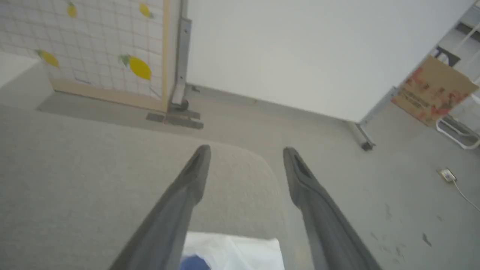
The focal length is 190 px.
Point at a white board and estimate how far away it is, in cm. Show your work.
Location: (314, 55)
Edge pixels: (188, 60), (420, 60)
Apparent size = 420 - 188 = 232 px
Real size ≈ 115.6 cm
Depth = focal length * real size / apparent size = 190 * 115.6 / 232 = 94.7 cm
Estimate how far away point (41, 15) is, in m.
0.57
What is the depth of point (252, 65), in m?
0.92
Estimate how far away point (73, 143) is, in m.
0.28
